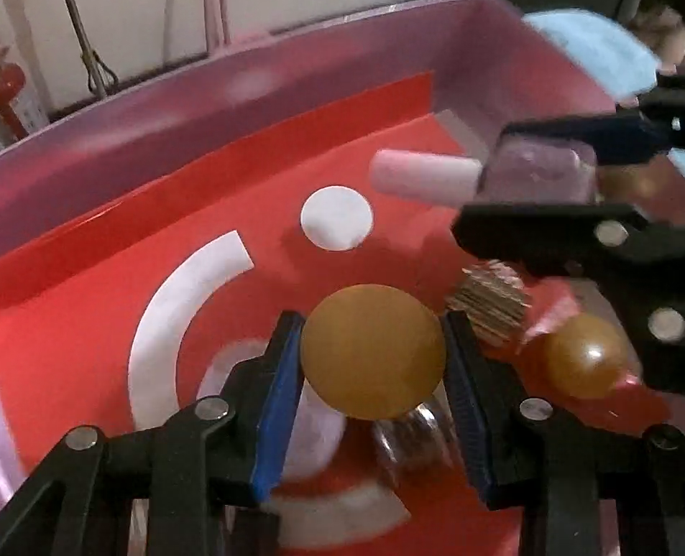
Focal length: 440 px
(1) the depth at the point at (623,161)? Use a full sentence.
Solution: The point at (623,161) is at a depth of 11.4 centimeters.
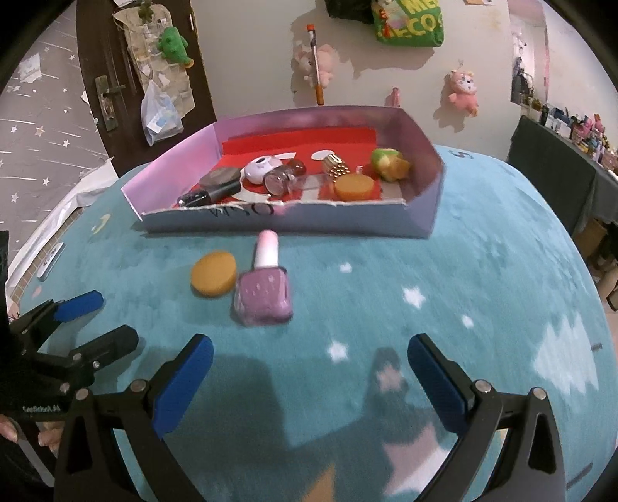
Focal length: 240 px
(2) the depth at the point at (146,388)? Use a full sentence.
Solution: The point at (146,388) is at a depth of 6.0 centimeters.
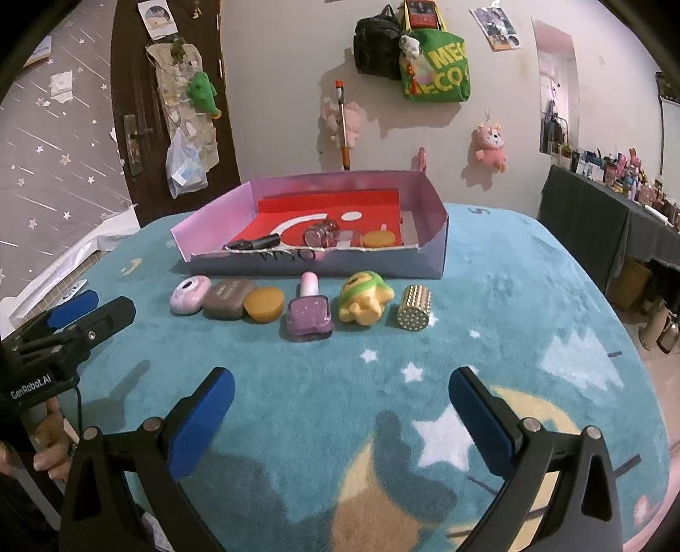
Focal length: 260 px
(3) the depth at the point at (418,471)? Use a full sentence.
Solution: The point at (418,471) is at a depth of 11.4 centimeters.
